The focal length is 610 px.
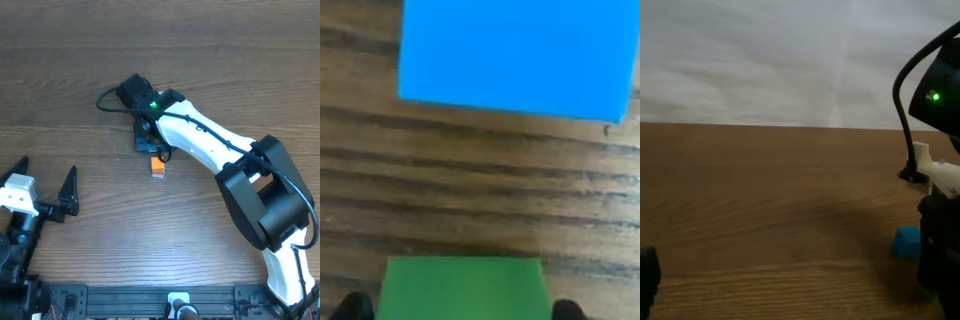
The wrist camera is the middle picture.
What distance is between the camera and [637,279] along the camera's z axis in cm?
10.7

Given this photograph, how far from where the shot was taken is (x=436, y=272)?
0.095 m

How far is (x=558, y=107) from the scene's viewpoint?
7.0cm

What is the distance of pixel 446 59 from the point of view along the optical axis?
68 mm

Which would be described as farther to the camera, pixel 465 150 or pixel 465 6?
pixel 465 150

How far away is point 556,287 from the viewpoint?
0.351ft

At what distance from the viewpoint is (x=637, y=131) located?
98 millimetres

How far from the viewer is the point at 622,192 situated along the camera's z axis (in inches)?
4.00

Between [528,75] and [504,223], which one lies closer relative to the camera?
[528,75]

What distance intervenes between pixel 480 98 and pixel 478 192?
3.4cm

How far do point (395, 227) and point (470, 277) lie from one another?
0.66 inches

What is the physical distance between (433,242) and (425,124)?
2.1 cm

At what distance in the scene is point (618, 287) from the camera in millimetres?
107

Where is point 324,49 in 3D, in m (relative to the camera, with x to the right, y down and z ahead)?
(-0.024, -0.017, 0.093)

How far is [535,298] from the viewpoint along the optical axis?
0.091m

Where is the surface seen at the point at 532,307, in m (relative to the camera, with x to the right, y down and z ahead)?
(0.007, 0.021, 0.088)

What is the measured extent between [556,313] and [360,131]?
0.041 meters

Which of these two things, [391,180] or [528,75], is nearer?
[528,75]

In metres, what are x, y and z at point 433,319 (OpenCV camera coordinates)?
(-0.006, 0.022, 0.084)

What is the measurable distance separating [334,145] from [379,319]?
30mm
